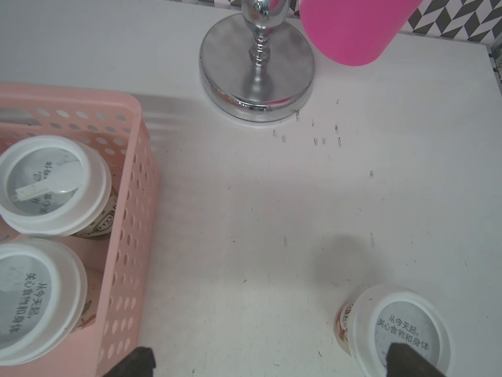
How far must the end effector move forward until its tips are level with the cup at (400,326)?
around 0.066 meters

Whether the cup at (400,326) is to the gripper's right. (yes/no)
yes

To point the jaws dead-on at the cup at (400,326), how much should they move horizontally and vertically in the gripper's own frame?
0.105 meters right; 0.062 meters down

